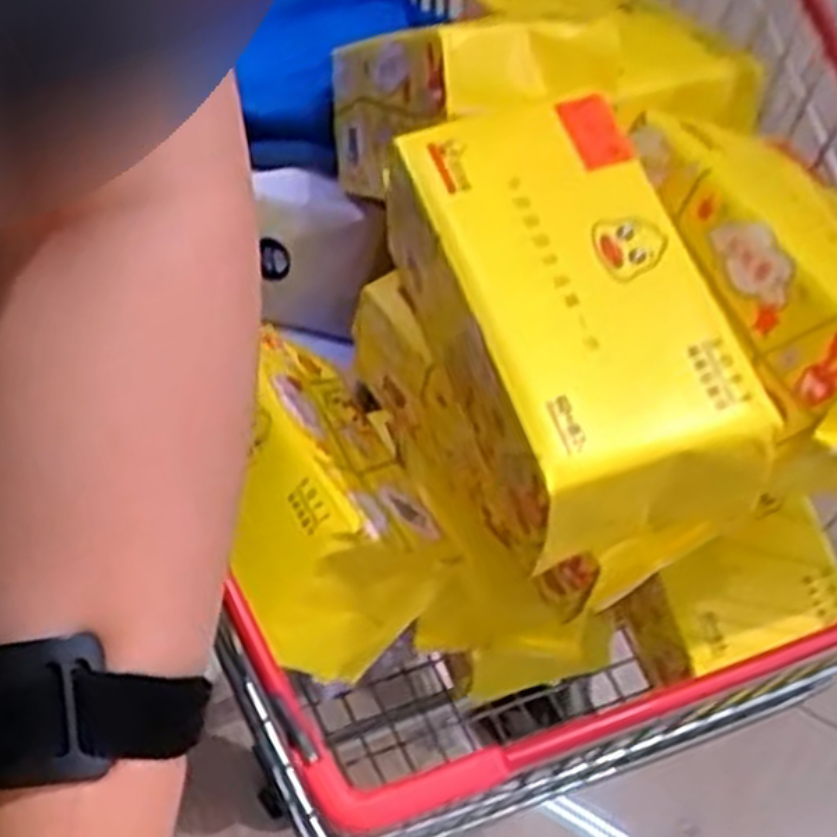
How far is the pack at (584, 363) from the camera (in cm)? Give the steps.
Endpoints: (481, 116), (671, 527)
True size ≈ 22.2 cm
Size in pixels = √((671 - 481)² + (527 - 116)²) = 453 px
Focal length ≈ 1100 px
Depth = focal length × true size / size in pixels = 1100 × 22.2 / 453 = 53.9 cm
